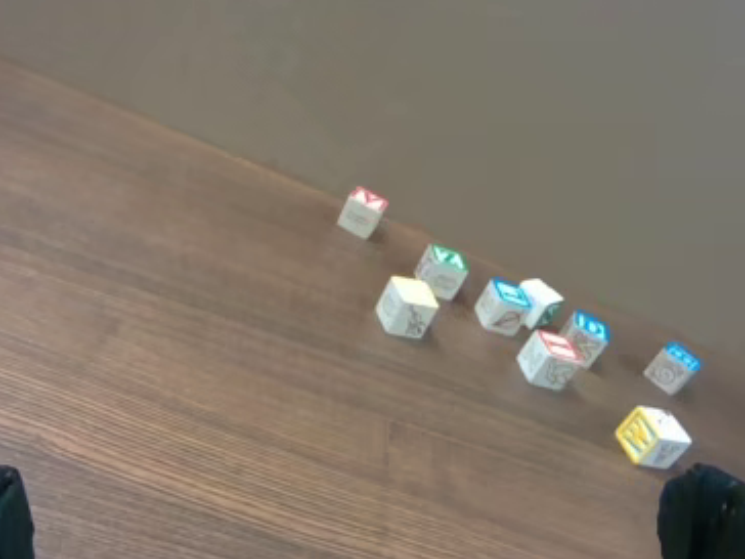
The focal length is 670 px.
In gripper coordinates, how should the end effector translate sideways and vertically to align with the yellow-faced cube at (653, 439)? Right 20.0 cm / down 23.0 cm
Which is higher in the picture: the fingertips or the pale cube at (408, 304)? The pale cube at (408, 304)
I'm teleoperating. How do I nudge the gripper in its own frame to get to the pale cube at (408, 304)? Right 3.5 cm / down 15.3 cm / forward 32.9 cm
